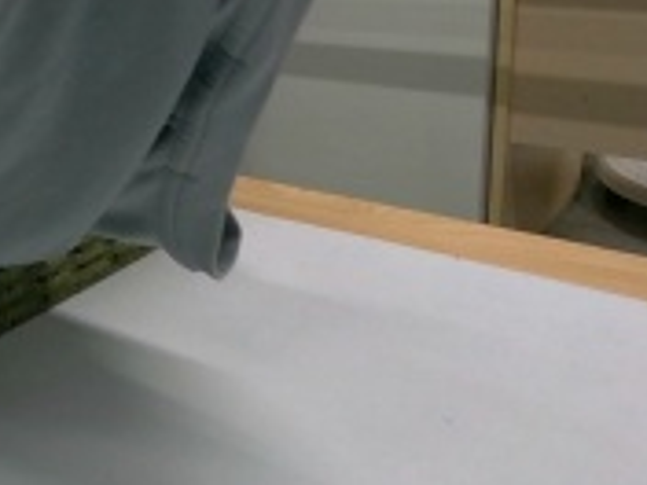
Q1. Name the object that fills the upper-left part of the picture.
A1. It is a piece of grey fabric that looks like a garment.

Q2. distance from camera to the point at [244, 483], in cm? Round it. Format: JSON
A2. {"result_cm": 32}

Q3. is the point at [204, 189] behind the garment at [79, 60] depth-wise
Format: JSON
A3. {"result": true}

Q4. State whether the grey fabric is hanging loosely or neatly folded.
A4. Hanging loosely

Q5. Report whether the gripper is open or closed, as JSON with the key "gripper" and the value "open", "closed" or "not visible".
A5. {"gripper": "not visible"}

